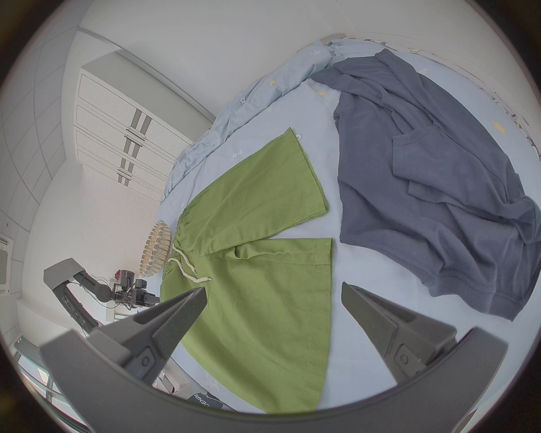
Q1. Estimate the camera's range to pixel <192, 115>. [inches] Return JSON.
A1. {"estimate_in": 50.0}

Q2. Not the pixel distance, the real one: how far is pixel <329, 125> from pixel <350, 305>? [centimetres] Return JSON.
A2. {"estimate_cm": 31.8}

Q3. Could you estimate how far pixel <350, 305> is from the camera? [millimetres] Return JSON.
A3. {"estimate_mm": 74}

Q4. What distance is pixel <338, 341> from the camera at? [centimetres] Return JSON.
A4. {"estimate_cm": 12.6}

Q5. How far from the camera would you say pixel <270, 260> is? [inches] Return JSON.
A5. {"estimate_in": 8.5}

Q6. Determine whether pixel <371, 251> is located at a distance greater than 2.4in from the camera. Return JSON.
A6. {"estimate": true}

